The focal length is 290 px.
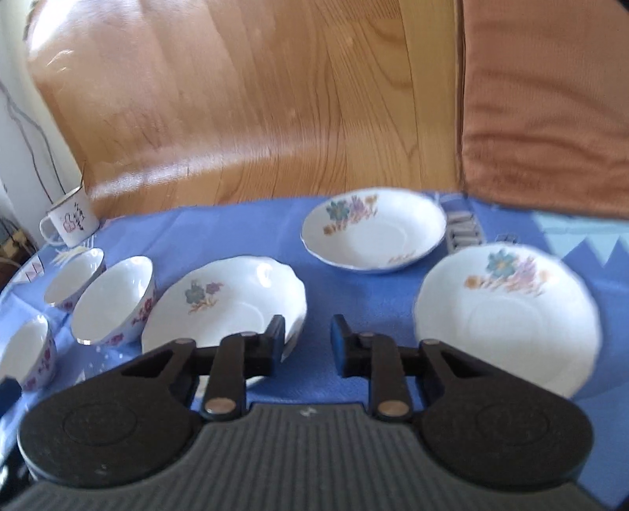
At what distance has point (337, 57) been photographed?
275mm

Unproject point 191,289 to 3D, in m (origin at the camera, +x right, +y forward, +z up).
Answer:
(-0.088, 0.212, -0.029)

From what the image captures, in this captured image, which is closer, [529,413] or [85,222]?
[529,413]

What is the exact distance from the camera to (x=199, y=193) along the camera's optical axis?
15.73 inches

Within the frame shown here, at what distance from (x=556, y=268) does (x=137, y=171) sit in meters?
0.585

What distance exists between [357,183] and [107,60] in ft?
1.463

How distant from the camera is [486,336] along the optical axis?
0.462 ft

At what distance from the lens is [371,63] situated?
27.0 centimetres

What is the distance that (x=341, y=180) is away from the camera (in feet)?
1.097

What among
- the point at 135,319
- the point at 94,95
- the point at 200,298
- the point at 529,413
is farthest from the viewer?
the point at 94,95

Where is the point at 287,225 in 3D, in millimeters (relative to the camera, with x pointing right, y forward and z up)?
(-18, 286, 26)

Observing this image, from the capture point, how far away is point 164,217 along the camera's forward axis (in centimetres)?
38.4

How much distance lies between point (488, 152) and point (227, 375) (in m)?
0.334

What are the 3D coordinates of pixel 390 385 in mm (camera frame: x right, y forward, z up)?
(21, 64, -33)

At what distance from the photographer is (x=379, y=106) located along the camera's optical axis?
0.988 feet

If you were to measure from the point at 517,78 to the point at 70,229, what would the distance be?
2.236 feet

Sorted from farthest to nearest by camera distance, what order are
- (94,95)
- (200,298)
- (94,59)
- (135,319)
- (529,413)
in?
(94,95)
(94,59)
(200,298)
(135,319)
(529,413)

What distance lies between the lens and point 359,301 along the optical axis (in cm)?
18.8

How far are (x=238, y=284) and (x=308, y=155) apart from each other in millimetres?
208

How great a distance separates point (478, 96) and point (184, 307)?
1.148ft

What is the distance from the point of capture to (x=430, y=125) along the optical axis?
0.967 ft

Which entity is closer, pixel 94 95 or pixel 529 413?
pixel 529 413

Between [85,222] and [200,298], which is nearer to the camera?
[200,298]
